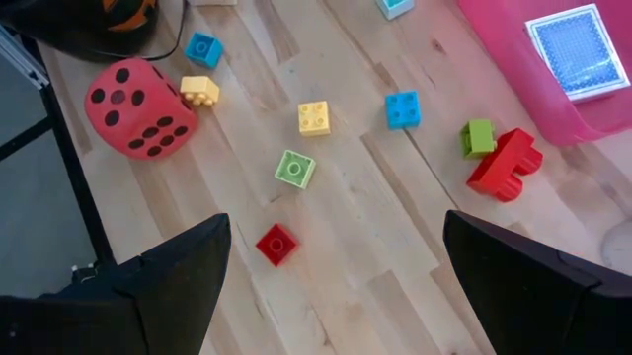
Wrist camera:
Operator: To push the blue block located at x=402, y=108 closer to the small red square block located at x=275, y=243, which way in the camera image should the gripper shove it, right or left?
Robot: Left.
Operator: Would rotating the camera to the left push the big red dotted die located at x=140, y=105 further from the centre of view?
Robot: No.
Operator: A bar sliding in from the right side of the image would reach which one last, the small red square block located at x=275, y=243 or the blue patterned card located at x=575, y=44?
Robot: The small red square block.
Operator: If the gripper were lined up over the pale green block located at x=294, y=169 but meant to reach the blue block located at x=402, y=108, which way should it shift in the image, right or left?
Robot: Right.
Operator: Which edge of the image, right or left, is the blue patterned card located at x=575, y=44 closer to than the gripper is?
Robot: Right.
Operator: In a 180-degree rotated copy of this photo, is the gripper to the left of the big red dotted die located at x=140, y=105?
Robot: Yes.
